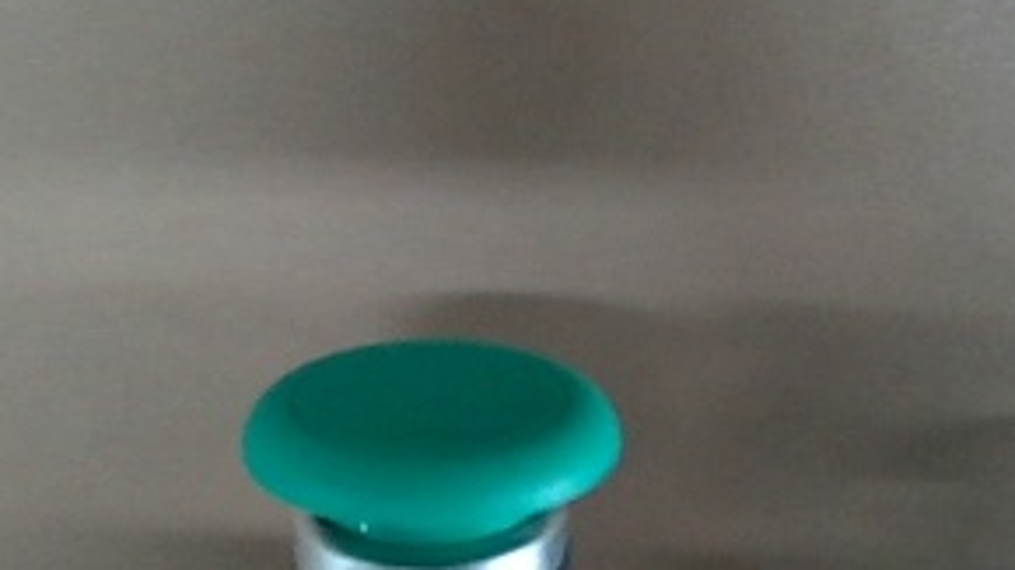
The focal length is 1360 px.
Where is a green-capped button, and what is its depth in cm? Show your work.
Location: (411, 445)
Edge pixels: (253, 473), (615, 413)
Span in pixels = √((615 − 253)² + (473 − 413)²) = 367 px
Real span ≈ 3.9 cm
Depth = focal length × real span ÷ span in pixels = 1360 × 3.9 ÷ 367 = 14.5 cm
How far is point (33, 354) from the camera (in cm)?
20.3
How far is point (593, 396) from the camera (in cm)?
14.9
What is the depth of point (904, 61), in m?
0.18
